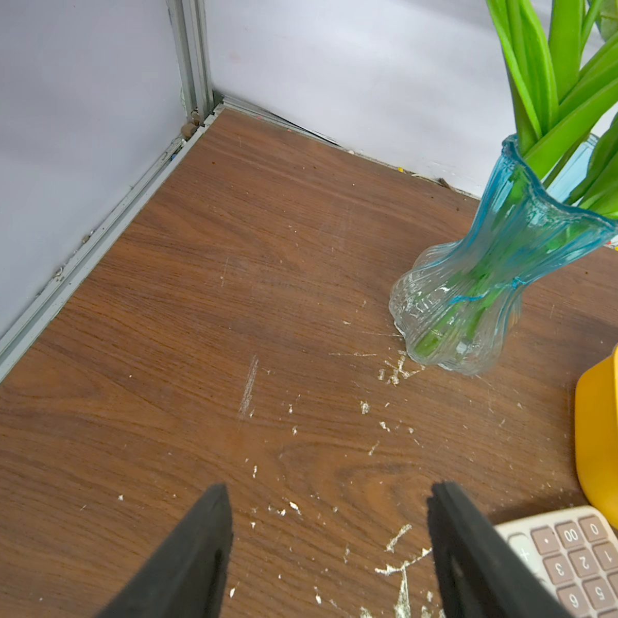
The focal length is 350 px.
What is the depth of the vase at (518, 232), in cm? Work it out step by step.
Real span ≈ 18.3 cm
Opposite edges: (406, 342), (586, 167)
Span in the image = √((586 − 406)² + (342 − 167)²) = 251 px
Depth = focal length × real span ÷ span in the image = 350 × 18.3 ÷ 251 = 25.5 cm
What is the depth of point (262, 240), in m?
0.38
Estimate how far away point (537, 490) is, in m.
0.30
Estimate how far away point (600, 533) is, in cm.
27.4
